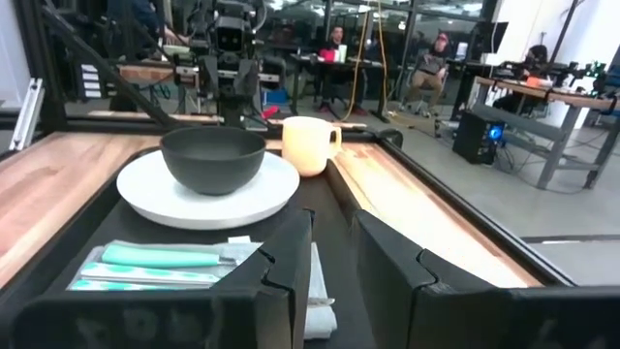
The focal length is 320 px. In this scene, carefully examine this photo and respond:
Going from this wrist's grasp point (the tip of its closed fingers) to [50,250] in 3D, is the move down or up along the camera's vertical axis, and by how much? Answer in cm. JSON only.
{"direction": "down", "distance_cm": 5.5}

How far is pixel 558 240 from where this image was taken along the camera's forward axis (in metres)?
2.109

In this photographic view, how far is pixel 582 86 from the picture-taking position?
3.176 m

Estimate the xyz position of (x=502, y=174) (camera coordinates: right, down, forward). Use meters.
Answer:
(1.955, 0.003, 3.154)

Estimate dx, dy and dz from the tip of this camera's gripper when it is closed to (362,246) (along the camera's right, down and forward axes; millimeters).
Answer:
(5, 3, -16)

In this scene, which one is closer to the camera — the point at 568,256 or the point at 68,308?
the point at 68,308

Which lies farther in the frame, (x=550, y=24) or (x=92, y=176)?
(x=550, y=24)

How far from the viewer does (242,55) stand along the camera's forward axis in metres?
0.538

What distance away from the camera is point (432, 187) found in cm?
58.0

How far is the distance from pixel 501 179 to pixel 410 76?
7.324 ft

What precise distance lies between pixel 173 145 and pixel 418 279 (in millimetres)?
467

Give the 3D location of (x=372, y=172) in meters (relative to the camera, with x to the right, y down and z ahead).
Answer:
(0.129, -0.005, 0.634)

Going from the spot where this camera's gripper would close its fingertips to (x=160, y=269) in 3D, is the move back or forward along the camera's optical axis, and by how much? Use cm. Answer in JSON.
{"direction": "forward", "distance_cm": 20.4}

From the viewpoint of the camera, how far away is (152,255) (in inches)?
12.53

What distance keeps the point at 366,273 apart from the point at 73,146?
69.7 cm

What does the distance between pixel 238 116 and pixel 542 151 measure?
11.113 ft

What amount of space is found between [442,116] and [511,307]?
524.3 centimetres

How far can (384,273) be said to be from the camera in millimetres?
77

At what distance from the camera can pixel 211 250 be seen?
1.115 feet

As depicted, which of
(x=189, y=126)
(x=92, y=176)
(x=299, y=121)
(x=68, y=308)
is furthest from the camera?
(x=189, y=126)

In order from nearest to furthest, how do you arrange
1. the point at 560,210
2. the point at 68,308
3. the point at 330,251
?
the point at 68,308 < the point at 330,251 < the point at 560,210

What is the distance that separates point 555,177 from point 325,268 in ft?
12.626

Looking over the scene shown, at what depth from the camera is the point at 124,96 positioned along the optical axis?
65.9 cm

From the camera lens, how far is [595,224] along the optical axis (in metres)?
2.377

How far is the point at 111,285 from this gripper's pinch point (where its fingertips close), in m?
0.268

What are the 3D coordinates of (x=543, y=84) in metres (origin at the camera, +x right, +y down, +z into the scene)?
(2.367, -0.902, 3.131)

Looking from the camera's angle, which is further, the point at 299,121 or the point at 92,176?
the point at 299,121
